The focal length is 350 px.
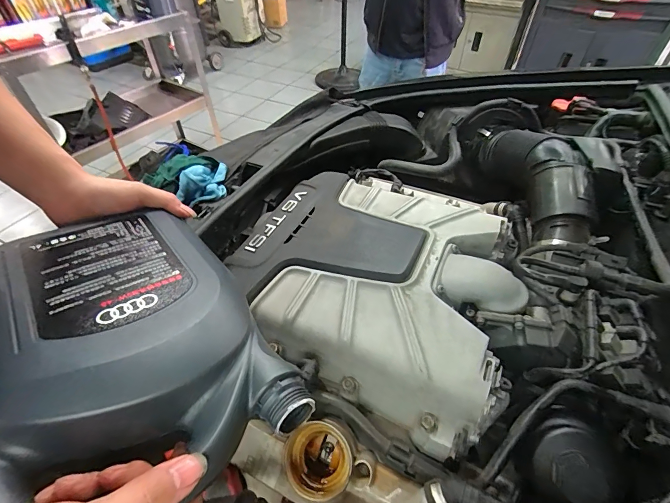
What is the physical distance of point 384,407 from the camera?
0.407m

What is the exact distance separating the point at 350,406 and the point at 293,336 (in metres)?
0.100

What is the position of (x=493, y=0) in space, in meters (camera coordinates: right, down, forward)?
(0.923, -1.459, 2.042)

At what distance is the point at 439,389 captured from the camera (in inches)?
13.93

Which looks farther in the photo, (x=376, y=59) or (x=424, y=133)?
(x=376, y=59)

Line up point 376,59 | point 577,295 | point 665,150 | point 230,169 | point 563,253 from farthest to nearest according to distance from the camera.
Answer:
point 376,59 → point 230,169 → point 665,150 → point 563,253 → point 577,295

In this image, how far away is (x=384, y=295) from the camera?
42.1cm

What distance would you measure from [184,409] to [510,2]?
262.0cm

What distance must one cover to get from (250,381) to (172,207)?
0.242 metres

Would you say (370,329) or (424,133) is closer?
(370,329)

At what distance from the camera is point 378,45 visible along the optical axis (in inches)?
55.93

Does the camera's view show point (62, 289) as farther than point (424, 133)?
No

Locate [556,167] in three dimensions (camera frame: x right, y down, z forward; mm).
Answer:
(349, -132, 554)

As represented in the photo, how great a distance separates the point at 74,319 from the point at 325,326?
0.234 meters

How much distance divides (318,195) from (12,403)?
437mm

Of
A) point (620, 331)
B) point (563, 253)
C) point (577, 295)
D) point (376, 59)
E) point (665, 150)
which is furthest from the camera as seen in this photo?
point (376, 59)

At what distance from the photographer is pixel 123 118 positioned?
5.043 feet

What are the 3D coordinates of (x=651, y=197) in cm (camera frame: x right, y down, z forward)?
(48.5, -8.2, 53.8)

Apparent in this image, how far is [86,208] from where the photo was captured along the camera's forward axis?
37.4cm

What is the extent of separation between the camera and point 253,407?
0.262 m

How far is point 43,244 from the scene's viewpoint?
0.336m

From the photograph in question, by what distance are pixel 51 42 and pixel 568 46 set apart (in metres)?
2.755

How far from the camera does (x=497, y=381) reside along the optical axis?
35.3 cm
